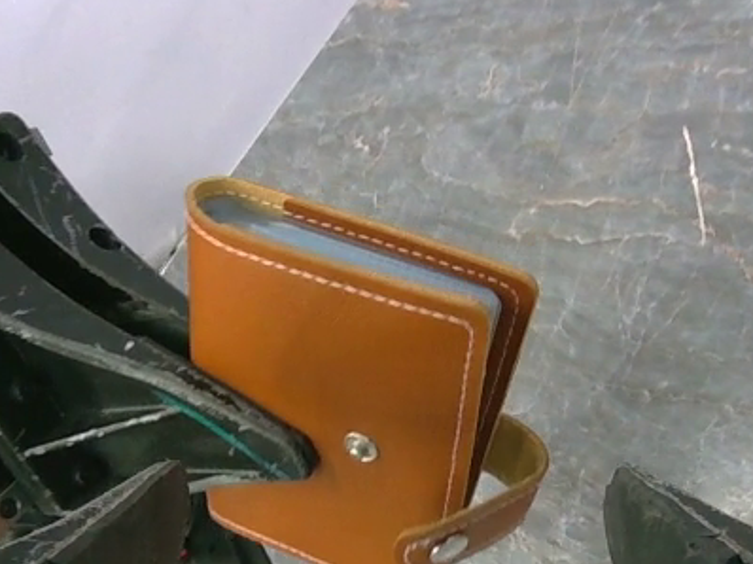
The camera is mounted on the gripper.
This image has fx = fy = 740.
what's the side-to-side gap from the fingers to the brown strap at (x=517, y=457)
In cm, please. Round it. 3 centimetres right to line up with the brown strap at (x=517, y=457).
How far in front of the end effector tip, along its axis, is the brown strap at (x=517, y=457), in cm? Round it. Looks like 3 centimetres.
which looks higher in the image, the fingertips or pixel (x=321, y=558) The fingertips are higher in the image.
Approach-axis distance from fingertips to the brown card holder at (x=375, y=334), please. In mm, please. 24 millimetres ahead.
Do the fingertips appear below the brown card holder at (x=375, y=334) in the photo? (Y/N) Y.
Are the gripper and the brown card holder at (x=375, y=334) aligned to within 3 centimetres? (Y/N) Y.
